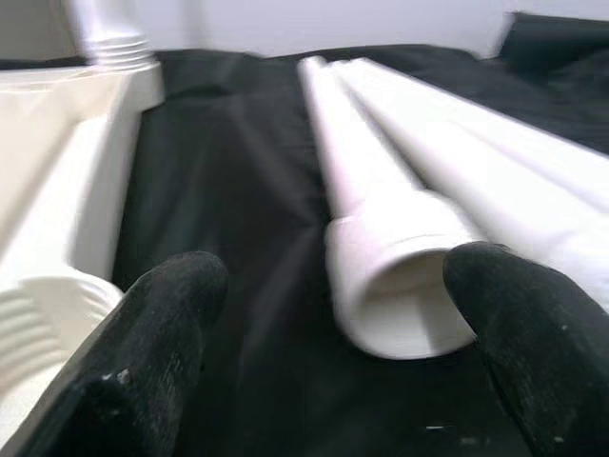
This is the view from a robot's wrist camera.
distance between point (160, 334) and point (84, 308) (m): 0.07
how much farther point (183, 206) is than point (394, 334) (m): 0.12
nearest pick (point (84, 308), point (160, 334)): point (160, 334)
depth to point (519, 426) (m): 0.07
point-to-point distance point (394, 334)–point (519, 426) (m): 0.05
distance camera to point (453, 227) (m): 0.11
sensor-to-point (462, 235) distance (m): 0.11
